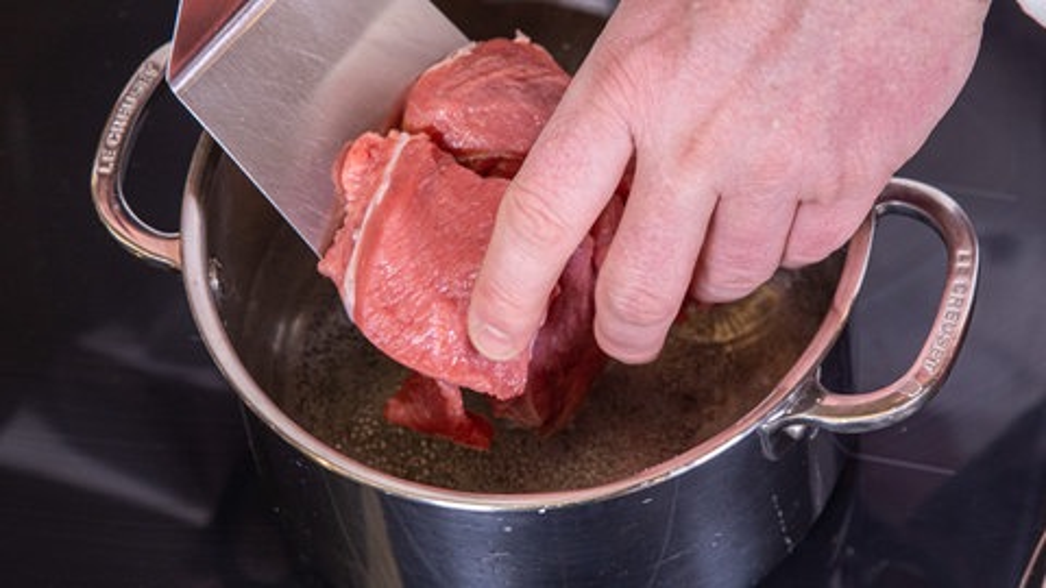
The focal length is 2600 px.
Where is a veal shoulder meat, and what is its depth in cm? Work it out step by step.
Pixel: (447, 247)
Edge pixels: (447, 59), (473, 443)
Apparent size = sqrt((473 - 447)^2 + (443 - 59)^2) = 385 px
True size ≈ 11.0 cm
Depth = focal length * true size / apparent size = 2600 * 11.0 / 385 = 74.3 cm
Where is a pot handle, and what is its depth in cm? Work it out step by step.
Pixel: (933, 347)
Edge pixels: (846, 432), (962, 210)
Apparent size = sqrt((962 - 846)^2 + (432 - 210)^2) = 250 px
True size ≈ 6.9 cm
Depth = focal length * true size / apparent size = 2600 * 6.9 / 250 = 71.8 cm
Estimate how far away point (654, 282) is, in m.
0.696
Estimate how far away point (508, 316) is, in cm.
69.5
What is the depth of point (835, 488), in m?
0.806
